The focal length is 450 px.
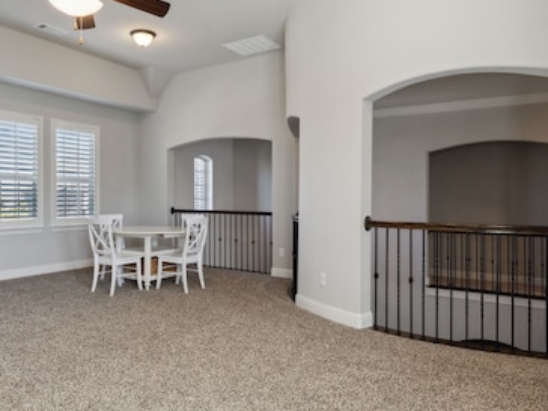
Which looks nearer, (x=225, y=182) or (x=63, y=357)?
(x=63, y=357)

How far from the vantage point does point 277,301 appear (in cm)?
500

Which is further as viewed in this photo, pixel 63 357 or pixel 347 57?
pixel 347 57

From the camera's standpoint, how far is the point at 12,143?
18.9 feet

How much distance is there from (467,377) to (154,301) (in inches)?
121

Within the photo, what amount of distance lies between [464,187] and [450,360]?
5.63m

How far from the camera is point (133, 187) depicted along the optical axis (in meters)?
7.75

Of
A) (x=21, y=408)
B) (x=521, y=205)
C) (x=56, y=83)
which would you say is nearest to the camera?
(x=21, y=408)

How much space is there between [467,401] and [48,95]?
6.24 m

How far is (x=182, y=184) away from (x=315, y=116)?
4365 millimetres

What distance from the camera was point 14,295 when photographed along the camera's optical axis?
4840mm

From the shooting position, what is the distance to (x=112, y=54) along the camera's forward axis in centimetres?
638

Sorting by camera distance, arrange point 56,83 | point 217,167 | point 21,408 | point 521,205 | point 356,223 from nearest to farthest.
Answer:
point 21,408, point 356,223, point 56,83, point 521,205, point 217,167

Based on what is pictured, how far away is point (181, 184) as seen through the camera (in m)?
8.24

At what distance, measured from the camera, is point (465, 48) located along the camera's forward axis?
3.57 m

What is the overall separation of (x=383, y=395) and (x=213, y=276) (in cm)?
404

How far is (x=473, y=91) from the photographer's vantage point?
6.30m

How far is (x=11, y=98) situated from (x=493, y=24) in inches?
223

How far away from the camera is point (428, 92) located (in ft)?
21.0

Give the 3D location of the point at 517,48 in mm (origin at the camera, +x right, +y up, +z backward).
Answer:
(1707, 1120, -3444)

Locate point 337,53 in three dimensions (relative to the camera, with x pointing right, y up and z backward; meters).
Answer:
(0.57, 1.42, -4.27)

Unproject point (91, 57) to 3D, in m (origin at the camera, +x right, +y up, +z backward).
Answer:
(-2.72, 2.19, -6.31)

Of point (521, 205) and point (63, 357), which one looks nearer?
point (63, 357)
